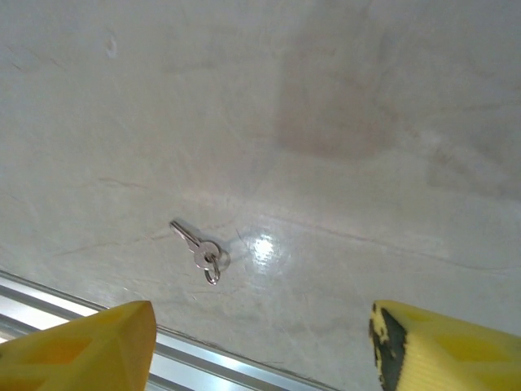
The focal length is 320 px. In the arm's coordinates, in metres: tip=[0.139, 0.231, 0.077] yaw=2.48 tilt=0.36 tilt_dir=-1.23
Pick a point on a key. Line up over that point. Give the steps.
Key: pixel (198, 246)
Going straight down, the gripper lands at: (303, 233)
Gap right in the picture ≈ -0.057 m
Gap up in the picture ≈ -0.013 m
Picture right, in the arm's axes = (cos(yaw), sin(yaw)) = (cos(2.48), sin(2.48)) = (-0.789, 0.614)
Picture up, in the arm's axes = (-sin(yaw), cos(yaw)) = (-0.614, -0.789)
Move = gap right × picture right + gap up × picture up = -0.057 × (-0.789, 0.614) + (-0.013) × (-0.614, -0.789) = (0.053, -0.025) m
Goal = tip + move = (0.139, 0.231) + (0.053, -0.025) = (0.192, 0.206) m
Distance to move = √(0.053² + (-0.025)²) = 0.059 m
Lined up already (within 0.02 m)? 0.059 ≥ 0.02, so no
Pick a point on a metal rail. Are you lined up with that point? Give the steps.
Metal rail: pixel (50, 296)
Going straight down, the gripper lands at: (303, 233)
Gap right in the picture ≈ -0.184 m
Gap up in the picture ≈ -0.070 m
Picture right, in the arm's axes = (cos(yaw), sin(yaw)) = (cos(2.48), sin(2.48)) = (-0.789, 0.614)
Picture up, in the arm's axes = (-sin(yaw), cos(yaw)) = (-0.614, -0.789)
Move = gap right × picture right + gap up × picture up = -0.184 × (-0.789, 0.614) + (-0.070) × (-0.614, -0.789) = (0.188, -0.058) m
Goal = tip + move = (0.139, 0.231) + (0.188, -0.058) = (0.327, 0.173) m
Distance to move = √(0.188² + (-0.058)²) = 0.197 m
Lined up (within 0.02 m)? 0.197 ≥ 0.02, so no
